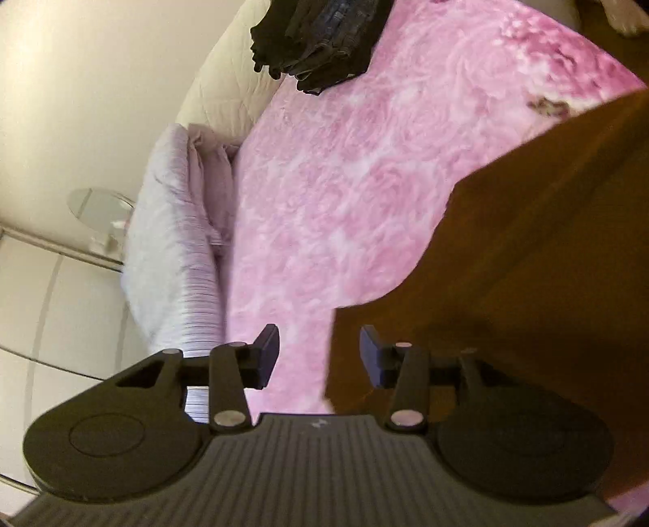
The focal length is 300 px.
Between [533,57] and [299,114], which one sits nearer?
[533,57]

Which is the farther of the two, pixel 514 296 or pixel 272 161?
pixel 272 161

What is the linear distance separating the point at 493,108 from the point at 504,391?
0.273 m

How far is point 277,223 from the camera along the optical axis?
0.583m

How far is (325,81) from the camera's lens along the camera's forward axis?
53.1 centimetres

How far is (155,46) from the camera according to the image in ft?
2.655

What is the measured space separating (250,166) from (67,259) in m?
1.677

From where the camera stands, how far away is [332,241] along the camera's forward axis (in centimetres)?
41.4

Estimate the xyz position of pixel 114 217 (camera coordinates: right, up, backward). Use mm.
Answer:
(-1176, 233, -1438)

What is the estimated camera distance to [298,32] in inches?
16.23

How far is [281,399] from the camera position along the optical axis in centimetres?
41.2

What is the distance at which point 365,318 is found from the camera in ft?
0.988

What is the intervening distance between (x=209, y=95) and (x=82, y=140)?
0.796 m

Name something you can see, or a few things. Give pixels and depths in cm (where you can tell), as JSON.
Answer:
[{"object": "cream quilted pillow", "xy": [231, 89], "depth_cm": 82.5}, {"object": "white wardrobe", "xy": [44, 307]}, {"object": "brown garment", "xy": [527, 251], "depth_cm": 17.4}, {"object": "pink floral bedspread", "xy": [345, 182], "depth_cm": 42.6}, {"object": "pale lilac pillow", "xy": [175, 251], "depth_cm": 70.7}]

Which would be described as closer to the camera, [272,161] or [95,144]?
[272,161]

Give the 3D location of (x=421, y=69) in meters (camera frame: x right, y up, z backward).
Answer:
(0.136, 0.252, -0.333)

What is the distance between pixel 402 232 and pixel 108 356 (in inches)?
75.33

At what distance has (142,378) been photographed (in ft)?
0.253
